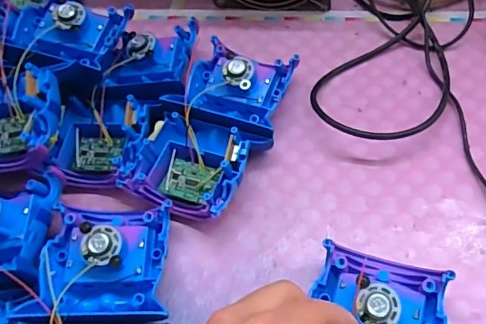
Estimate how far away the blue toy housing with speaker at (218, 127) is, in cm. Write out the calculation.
Edges: (246, 57), (174, 215)
True size: about 14.0 cm
Size in the image = sqrt((246 - 174)^2 + (215 - 57)^2) = 174 px
Focal length: about 500 px
Distance from the camera = focal length * true size / size in the image = 500 * 14.0 / 174 = 40.2 cm
